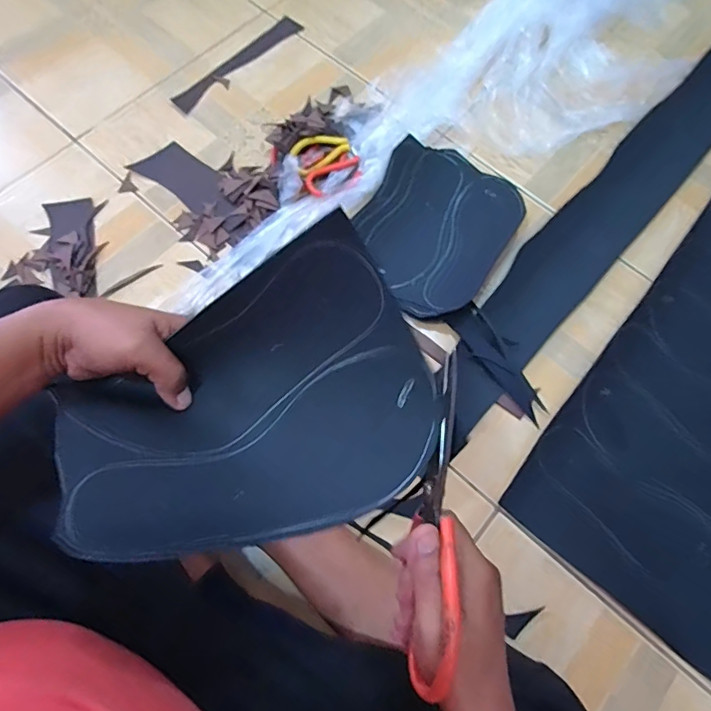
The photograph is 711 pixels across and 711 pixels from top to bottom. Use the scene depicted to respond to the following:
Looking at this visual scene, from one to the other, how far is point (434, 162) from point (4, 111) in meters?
0.653

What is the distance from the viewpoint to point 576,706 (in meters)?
0.425

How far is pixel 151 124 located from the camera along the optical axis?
2.467ft

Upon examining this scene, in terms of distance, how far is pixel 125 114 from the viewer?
0.769 meters

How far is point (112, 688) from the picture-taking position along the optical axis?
0.306m

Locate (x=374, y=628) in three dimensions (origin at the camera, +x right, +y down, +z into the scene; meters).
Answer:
(0.018, 0.253, 0.458)

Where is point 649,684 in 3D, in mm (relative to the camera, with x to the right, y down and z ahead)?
(311, 348, 522)

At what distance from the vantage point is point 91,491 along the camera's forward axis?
0.924 ft

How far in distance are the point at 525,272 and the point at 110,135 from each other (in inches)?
25.47

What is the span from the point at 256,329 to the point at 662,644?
0.579m

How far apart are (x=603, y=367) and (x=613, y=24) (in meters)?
0.635

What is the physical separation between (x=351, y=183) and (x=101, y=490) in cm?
55.4

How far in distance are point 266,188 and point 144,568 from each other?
507 mm

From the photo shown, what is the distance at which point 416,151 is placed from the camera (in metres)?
0.732

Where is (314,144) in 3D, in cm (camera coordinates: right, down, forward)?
(-6.1, -31.2, 73.1)

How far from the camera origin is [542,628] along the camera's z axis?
53.5 cm

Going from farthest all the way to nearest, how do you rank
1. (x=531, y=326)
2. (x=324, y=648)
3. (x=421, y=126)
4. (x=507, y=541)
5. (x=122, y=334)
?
(x=421, y=126) > (x=531, y=326) > (x=507, y=541) > (x=324, y=648) > (x=122, y=334)

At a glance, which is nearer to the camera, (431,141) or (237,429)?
(237,429)

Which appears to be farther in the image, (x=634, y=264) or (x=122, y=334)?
(x=634, y=264)

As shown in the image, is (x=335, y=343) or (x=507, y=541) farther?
(x=507, y=541)

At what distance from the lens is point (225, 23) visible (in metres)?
0.837

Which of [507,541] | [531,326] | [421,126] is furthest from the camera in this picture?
[421,126]

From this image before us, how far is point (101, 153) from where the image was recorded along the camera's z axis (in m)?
0.725
